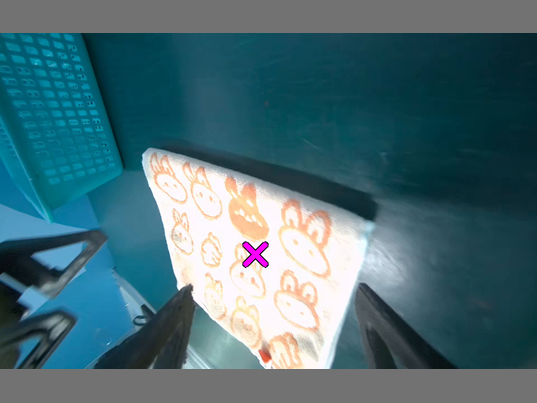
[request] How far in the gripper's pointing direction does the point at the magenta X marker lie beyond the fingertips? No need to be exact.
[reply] Around 7 centimeters.
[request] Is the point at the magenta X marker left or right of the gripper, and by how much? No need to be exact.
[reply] Left by 1 centimeter.
